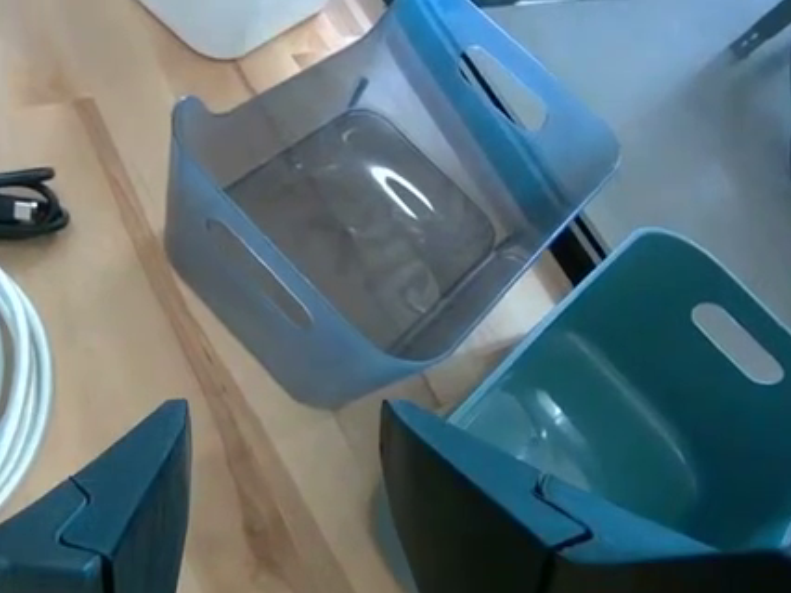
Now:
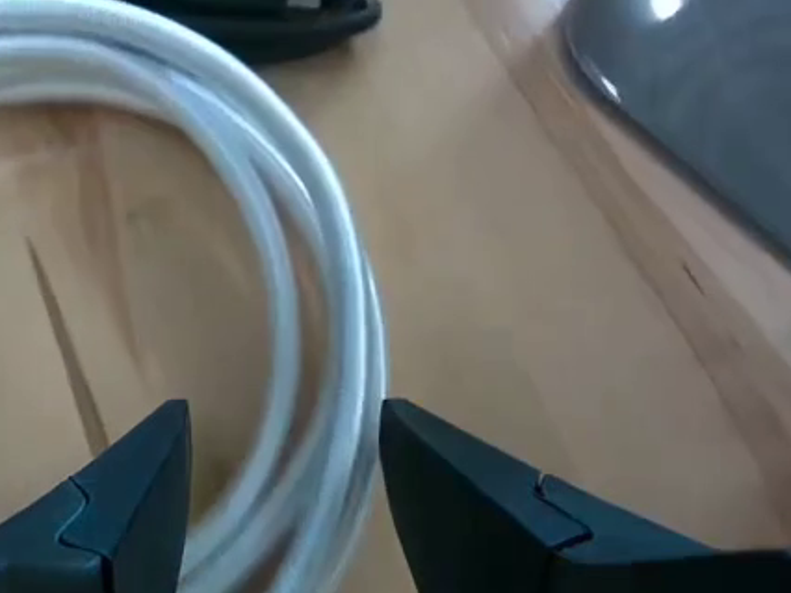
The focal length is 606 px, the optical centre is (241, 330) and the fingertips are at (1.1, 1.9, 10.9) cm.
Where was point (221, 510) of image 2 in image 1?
out of view
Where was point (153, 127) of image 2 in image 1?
out of view
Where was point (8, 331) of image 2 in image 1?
out of view
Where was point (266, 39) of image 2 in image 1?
[0, 233]
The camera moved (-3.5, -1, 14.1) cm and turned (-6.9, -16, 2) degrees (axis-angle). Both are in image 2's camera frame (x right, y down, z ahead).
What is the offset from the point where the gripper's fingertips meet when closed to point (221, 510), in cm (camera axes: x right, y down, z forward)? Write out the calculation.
Match in image 1: out of view, so can't triangulate
Depth ≈ 10.8 cm
Right of the camera = (x - centre x) * depth / focal length = (221 - 241) * 10.8 / 606 = -0.4 cm
Down from the camera = (y - centre y) * depth / focal length = (510 - 330) * 10.8 / 606 = 3.2 cm
From the fingertips = (right, down, depth) - fingertips = (-0.4, 3.2, 10.8) - (1.1, 1.9, 10.9) = (-1.5, 1.3, -0.1) cm
Would the fingertips close on that exact spot? maybe
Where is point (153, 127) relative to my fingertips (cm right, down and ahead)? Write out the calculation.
Match in image 1: out of view, so can't triangulate
Depth ≈ 13.8 cm
Right of the camera = (x - centre x) * depth / focal length = (153 - 241) * 13.8 / 606 = -2.0 cm
Down from the camera = (y - centre y) * depth / focal length = (127 - 330) * 13.8 / 606 = -4.6 cm
From the fingertips = (right, down, depth) - fingertips = (-2.0, -4.6, 13.8) - (1.1, 1.9, 10.9) = (-3.1, -6.5, 2.9) cm
Would the fingertips close on that exact spot? no
